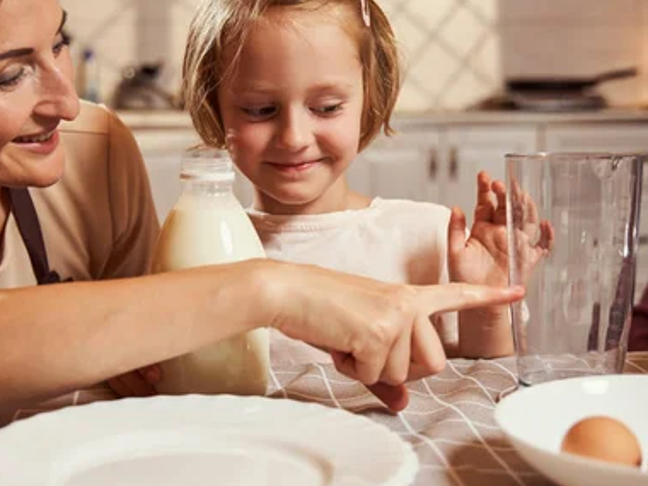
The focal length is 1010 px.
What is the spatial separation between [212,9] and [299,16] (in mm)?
152

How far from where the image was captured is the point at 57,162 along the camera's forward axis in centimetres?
119

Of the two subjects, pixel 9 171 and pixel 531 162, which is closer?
pixel 531 162

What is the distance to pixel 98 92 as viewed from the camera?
396cm

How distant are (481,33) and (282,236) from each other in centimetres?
293

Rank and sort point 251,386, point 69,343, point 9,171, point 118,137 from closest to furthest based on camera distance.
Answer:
point 69,343, point 251,386, point 9,171, point 118,137

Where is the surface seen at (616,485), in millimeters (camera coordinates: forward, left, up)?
(572, -164, -136)

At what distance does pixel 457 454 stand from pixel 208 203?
0.35 metres

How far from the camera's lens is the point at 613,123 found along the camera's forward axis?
3720mm

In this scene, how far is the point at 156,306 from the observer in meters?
0.79

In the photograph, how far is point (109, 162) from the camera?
147 centimetres

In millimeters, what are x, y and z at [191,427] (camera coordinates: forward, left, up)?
(755, 99, -138)

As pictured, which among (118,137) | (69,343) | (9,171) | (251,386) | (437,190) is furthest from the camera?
(437,190)

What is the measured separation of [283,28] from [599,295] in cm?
69

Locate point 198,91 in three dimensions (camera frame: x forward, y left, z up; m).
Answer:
(1.49, 0.19, 0.23)

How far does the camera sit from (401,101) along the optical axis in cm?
427

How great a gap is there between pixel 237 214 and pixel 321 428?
287 mm

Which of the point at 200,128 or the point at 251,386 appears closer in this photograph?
the point at 251,386

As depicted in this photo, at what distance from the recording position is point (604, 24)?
14.3ft

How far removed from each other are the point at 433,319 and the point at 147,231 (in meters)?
0.45

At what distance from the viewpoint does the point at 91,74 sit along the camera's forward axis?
3.94m

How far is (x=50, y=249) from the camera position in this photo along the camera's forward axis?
4.58 feet

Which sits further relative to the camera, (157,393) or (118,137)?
(118,137)
